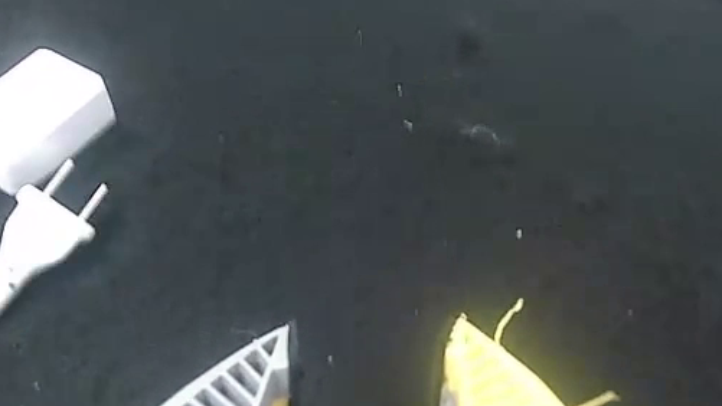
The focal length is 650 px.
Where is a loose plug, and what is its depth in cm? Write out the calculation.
Location: (33, 242)
Edges: (10, 214), (52, 265)
Span in pixels = sqrt((52 - 10)^2 + (265 - 214)^2) = 66 px
Actual span ≈ 2.0 cm
Distance = focal length * actual span / span in pixels = 650 * 2.0 / 66 = 19.7 cm
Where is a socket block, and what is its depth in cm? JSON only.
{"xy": [30, 117], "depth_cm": 21.9}
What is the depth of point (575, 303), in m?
0.217
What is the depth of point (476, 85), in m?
0.281
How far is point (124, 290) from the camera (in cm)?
20.5
